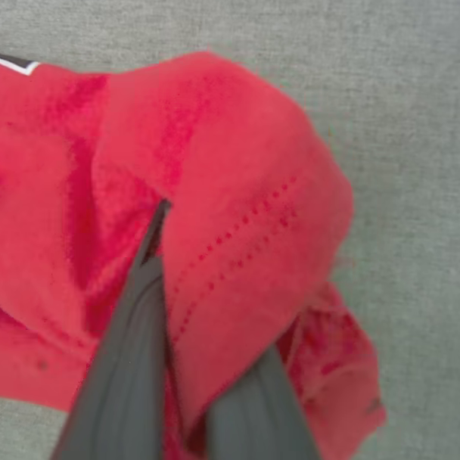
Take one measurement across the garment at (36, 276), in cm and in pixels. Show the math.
Real span ≈ 13.4 cm
Edge pixels: (28, 400), (52, 66)
Apparent span = √((52 - 28)² + (400 - 66)²) = 335 px
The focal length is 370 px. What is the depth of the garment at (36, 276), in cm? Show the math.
Depth = focal length × real span / apparent span = 370 × 13.4 / 335 = 14.8 cm
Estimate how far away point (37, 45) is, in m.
0.154
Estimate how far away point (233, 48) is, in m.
0.143
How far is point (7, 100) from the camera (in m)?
0.146
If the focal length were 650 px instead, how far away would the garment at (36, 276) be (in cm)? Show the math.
Depth = focal length × real span / apparent span = 650 × 13.4 / 335 = 26.0 cm
